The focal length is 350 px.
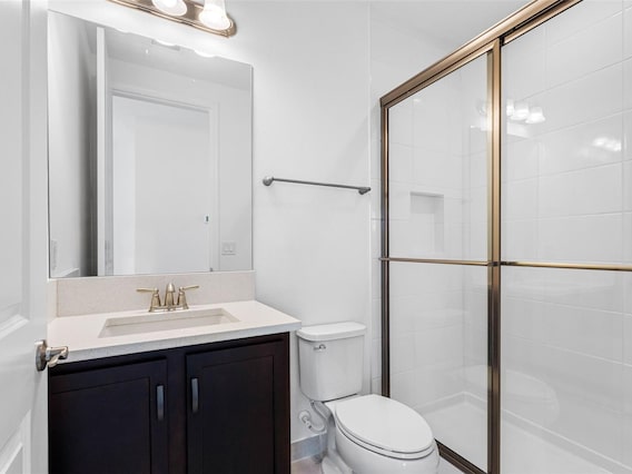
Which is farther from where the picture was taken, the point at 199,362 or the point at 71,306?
the point at 71,306

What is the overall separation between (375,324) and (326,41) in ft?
5.23

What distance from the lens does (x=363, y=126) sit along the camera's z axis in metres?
1.98

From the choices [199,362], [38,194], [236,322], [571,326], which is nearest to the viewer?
[38,194]

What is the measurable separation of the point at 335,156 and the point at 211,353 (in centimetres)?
121

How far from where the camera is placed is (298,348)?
1731mm

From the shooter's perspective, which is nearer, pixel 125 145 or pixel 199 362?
pixel 199 362

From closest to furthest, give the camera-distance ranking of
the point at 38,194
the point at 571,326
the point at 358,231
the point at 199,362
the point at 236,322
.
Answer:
1. the point at 38,194
2. the point at 199,362
3. the point at 236,322
4. the point at 571,326
5. the point at 358,231

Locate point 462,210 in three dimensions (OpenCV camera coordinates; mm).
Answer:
(713, -127, 1684)

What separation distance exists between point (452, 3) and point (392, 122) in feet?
2.36

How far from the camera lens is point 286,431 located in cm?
122

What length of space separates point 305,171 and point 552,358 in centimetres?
145

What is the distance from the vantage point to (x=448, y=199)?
69.1 inches

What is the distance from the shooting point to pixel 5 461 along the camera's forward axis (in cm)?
49

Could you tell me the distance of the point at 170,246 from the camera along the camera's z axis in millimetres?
1510

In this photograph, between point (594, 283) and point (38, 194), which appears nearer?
point (38, 194)

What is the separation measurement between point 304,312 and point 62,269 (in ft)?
3.40

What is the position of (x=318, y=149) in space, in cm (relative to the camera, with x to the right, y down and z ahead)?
(1, -46, 183)

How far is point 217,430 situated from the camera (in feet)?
3.62

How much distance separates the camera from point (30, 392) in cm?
60

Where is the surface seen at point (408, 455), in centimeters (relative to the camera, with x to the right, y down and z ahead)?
(32, 75, 119)

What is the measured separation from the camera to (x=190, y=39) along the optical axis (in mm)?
1548

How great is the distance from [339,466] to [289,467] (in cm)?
55
